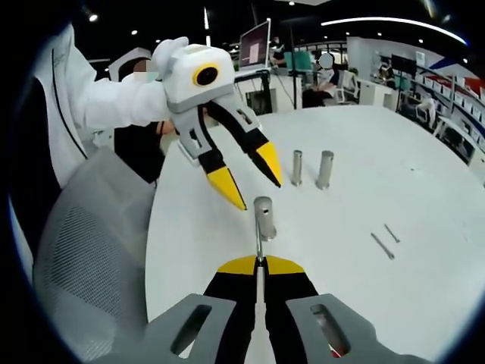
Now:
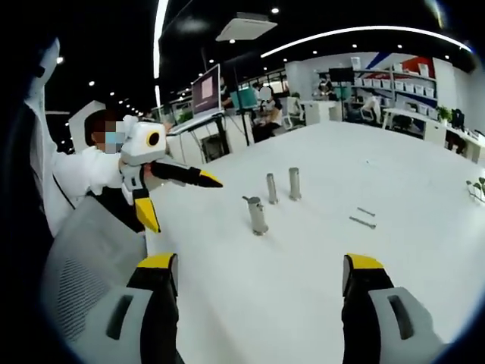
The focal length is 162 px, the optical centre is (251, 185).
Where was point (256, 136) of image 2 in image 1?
[305, 101]
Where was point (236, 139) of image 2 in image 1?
[283, 100]
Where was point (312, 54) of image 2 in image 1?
[376, 36]
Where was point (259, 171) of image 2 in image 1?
[293, 140]
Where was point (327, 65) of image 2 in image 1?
[391, 51]
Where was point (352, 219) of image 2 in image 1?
[373, 237]
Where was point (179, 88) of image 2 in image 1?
[232, 40]
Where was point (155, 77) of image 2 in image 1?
[206, 28]
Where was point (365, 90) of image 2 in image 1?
[424, 89]
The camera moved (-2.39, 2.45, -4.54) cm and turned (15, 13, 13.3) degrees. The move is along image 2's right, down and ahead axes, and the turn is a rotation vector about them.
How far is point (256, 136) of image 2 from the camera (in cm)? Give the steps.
Same point in image 1: (305, 101)
Lens distortion: too large to triangulate
Estimated depth: about 243.0 cm
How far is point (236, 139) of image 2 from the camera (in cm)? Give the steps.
Same point in image 1: (283, 100)
Lens distortion: too large to triangulate
Estimated depth: about 223.1 cm
